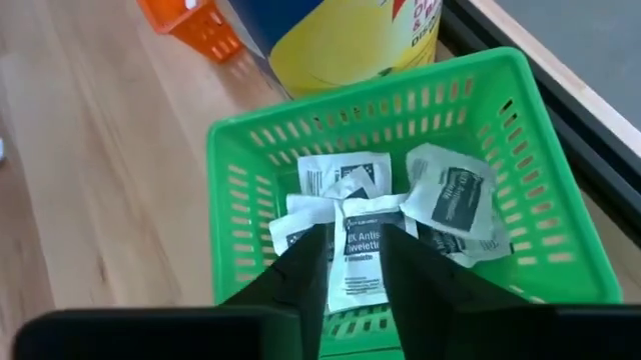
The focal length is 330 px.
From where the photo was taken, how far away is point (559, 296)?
0.422 feet

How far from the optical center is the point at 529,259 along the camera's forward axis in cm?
15.2

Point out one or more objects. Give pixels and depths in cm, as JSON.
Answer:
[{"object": "white printed packet", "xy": [358, 258], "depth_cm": 16.4}]

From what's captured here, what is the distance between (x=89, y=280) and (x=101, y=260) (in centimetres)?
1.5

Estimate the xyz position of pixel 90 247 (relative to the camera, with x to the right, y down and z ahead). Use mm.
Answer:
(-168, 49, 228)

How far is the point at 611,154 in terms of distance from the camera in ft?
0.52

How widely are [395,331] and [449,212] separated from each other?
0.07 meters

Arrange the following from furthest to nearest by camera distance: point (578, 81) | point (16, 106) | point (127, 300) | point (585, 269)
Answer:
1. point (16, 106)
2. point (127, 300)
3. point (578, 81)
4. point (585, 269)

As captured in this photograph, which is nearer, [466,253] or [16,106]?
[466,253]

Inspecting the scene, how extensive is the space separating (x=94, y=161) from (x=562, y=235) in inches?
11.88

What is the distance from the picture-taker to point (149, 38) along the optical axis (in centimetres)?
27.3

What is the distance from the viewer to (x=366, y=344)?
124 millimetres

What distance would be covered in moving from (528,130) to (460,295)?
0.357ft

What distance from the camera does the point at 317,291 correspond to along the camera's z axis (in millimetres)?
77

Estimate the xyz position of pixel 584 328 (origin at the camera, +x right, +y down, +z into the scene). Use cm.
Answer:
(2.8, 1.6, 3.5)

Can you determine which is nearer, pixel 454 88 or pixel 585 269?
pixel 585 269

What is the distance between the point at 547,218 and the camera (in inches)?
5.32

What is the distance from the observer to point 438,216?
16.7 cm
